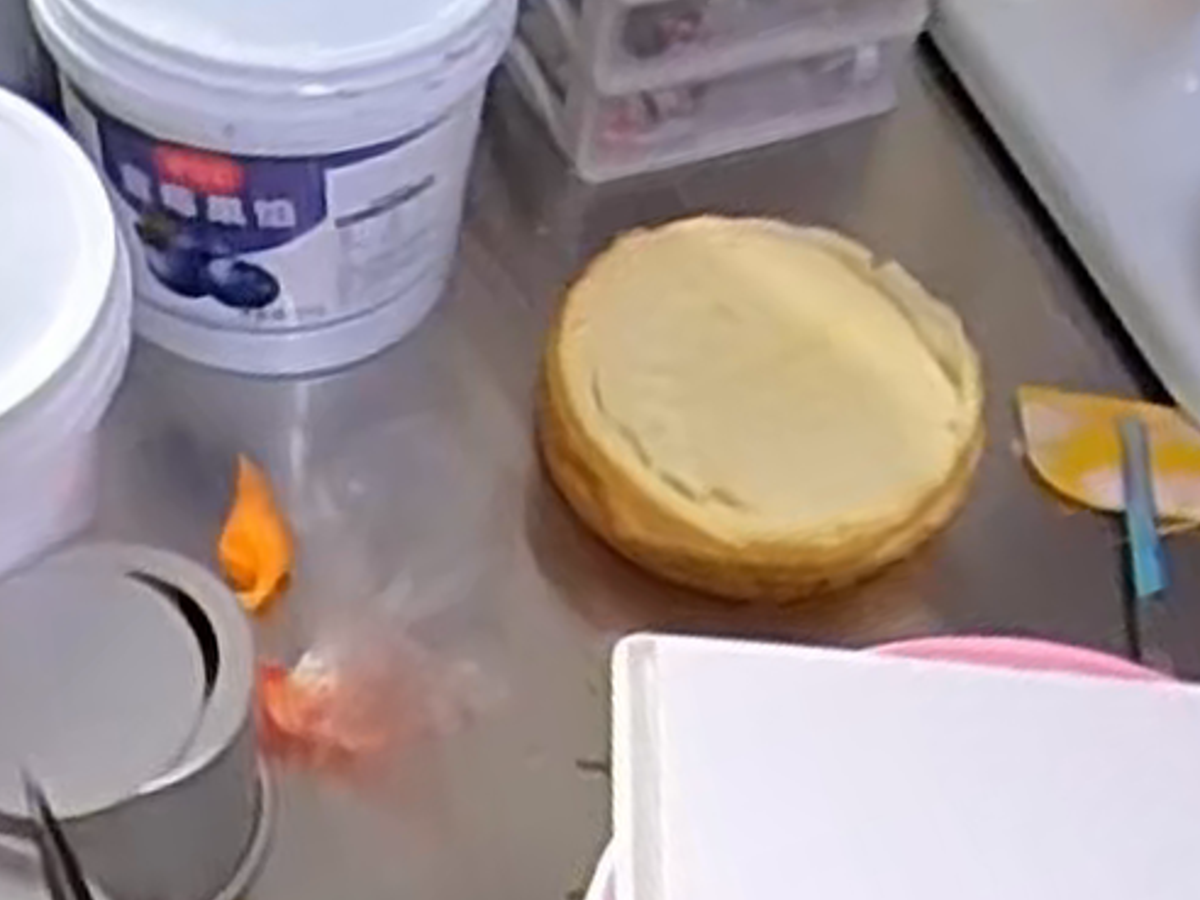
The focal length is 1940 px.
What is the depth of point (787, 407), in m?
0.817
